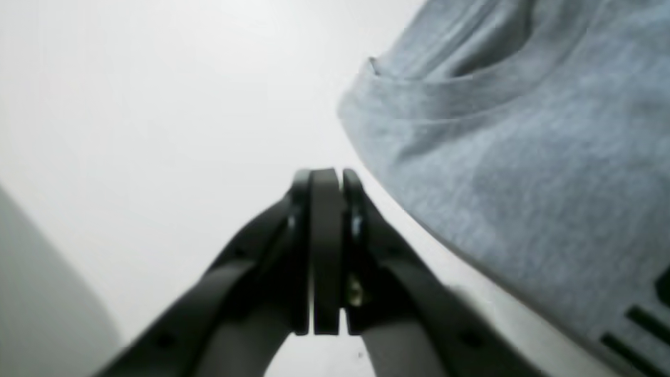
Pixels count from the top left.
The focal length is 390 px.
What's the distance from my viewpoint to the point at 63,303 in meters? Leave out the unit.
0.353
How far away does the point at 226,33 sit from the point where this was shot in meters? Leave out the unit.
0.320
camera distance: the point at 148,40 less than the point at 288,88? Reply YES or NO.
NO
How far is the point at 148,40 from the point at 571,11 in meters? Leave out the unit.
0.339
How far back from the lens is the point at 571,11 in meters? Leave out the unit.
0.207
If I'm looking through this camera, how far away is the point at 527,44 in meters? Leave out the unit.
0.215
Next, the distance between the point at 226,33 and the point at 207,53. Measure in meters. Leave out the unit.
0.023
